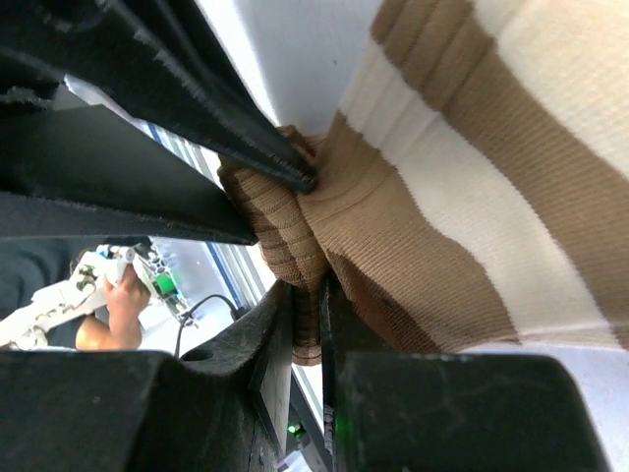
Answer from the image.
The camera sees the spot at (150, 66) at a depth of 2.9 inches.
Along the camera's viewing axis, the spot at (106, 134) is 4.3 inches out.
The range from the camera to the spot at (313, 168) is 4.6 inches.
Measured point to point, the spot at (106, 134) and the spot at (150, 66) are 1.8 inches apart.
From the viewpoint of this photo, the spot at (203, 315) is 24.3 inches away.
